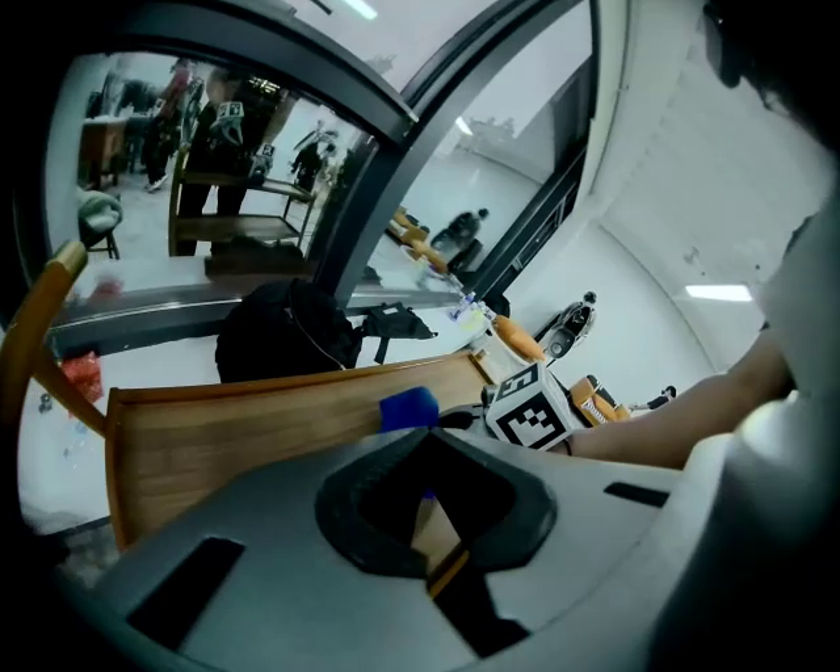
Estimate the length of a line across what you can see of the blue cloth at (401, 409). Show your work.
Real span ≈ 7.6 cm
Edges: (381, 412), (437, 405)
Apparent span = sqrt((437 - 381)^2 + (412 - 405)^2) = 56 px
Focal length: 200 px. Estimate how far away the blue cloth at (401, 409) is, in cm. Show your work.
Depth = focal length * real span / apparent span = 200 * 7.6 / 56 = 27.1 cm
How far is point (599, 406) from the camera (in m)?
2.633
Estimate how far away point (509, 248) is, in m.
1.798
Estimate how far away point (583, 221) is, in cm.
204.8
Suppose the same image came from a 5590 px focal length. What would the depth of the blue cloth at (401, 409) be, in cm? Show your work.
Depth = focal length * real span / apparent span = 5590 * 7.6 / 56 = 758.6 cm
